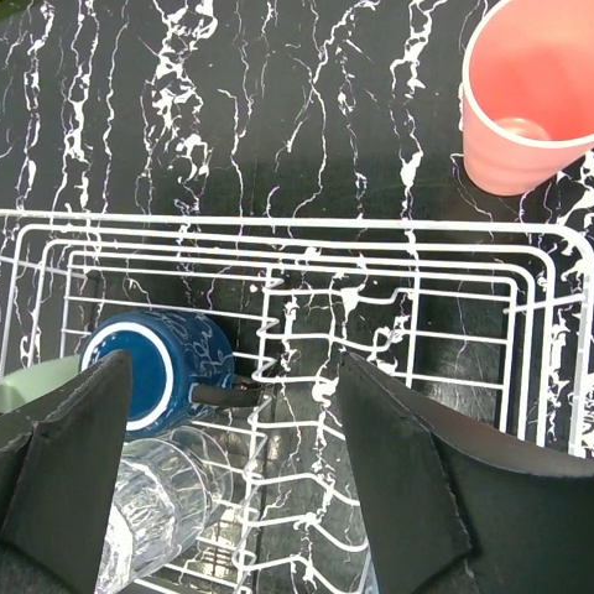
If the pink cup located at (543, 67) is struck on the side facing toward the blue cup located at (183, 355), which way does it get knocked from the camera's view, right or left?
A: left B: right
B
If the blue cup located at (183, 355) were pushed sideways toward the image's nearest edge, would it go right or left?
A: right B: left
B
